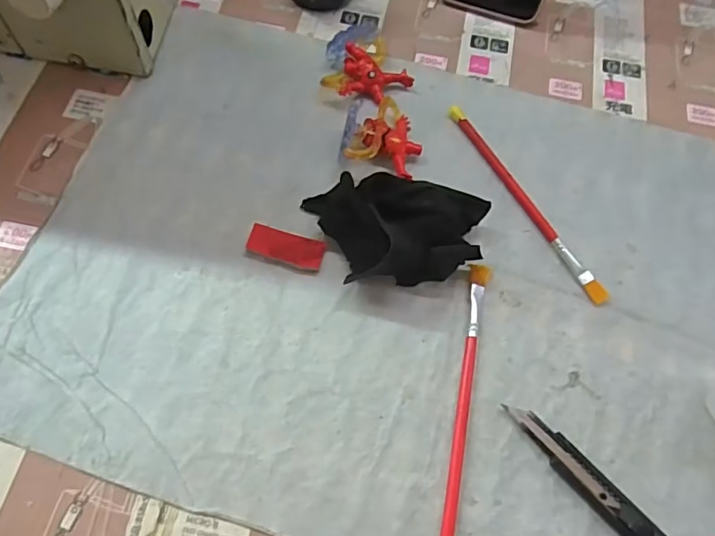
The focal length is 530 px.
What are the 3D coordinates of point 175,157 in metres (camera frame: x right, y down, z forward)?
(-0.114, -0.069, 0.331)

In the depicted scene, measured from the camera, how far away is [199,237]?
1.012 ft

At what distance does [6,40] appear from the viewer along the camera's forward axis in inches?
13.59

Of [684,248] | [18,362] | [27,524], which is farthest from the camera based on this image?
[684,248]

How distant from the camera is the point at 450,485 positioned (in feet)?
0.840

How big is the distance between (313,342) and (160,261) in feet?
0.328

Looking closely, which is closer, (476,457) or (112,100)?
(476,457)

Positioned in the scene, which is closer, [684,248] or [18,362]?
[18,362]

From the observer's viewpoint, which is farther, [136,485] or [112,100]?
[112,100]

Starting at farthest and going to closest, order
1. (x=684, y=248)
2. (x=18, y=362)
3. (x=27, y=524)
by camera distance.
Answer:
(x=684, y=248) > (x=18, y=362) > (x=27, y=524)

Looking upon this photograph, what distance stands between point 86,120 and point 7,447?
19.9cm

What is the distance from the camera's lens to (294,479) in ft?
0.841

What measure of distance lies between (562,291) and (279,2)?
288 millimetres

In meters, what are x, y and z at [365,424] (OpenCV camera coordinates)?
(0.004, 0.080, 0.269)

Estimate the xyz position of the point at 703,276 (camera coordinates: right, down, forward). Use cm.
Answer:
(20.5, 0.5, 31.4)

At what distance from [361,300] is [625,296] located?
15.3cm

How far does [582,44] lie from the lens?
15.27 inches

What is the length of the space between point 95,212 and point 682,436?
1.139 feet

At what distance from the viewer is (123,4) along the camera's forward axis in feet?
1.007

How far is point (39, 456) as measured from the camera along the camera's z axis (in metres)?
0.256

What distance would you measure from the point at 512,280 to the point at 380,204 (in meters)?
0.089

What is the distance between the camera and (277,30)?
1.248 ft

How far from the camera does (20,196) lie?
311mm
